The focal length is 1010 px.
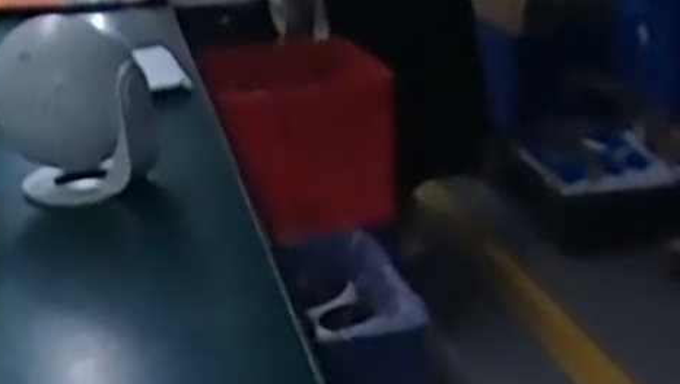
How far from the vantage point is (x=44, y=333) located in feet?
1.855

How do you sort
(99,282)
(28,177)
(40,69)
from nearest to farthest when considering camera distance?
1. (99,282)
2. (40,69)
3. (28,177)

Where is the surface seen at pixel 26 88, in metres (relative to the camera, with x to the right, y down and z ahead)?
(-0.210, -0.069, 0.683)

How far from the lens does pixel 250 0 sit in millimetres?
2078

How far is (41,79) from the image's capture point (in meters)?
0.694

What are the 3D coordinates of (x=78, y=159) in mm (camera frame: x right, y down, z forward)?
(-186, -23, 720)

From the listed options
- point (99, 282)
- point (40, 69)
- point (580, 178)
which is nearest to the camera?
point (99, 282)

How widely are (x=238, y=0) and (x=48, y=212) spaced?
1.400m

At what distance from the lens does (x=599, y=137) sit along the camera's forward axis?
225.4 cm

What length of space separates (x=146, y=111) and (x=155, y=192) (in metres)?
0.068

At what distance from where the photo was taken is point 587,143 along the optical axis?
7.426 feet

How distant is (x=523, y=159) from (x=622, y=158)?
0.237m

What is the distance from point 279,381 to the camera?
1.599 ft

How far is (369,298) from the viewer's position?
5.605ft

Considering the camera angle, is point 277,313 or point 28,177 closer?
point 277,313

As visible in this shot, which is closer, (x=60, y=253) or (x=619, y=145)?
(x=60, y=253)

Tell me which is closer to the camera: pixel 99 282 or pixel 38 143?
pixel 99 282

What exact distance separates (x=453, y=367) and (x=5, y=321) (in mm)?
1036

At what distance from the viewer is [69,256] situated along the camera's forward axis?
673mm

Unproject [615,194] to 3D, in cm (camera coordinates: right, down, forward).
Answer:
(65.3, 0.7, 238.0)

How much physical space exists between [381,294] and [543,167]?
0.777 metres

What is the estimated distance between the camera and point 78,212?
2.418ft

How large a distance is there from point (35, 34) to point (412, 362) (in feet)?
2.933
